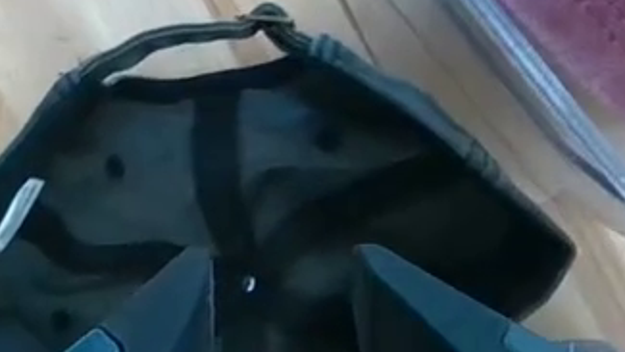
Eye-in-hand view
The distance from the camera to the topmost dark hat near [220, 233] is 23 cm.
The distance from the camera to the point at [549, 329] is 24 cm.
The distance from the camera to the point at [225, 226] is 23 cm.
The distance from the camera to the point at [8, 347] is 23 cm.
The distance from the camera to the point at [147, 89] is 23 cm.
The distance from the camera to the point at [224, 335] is 24 cm.
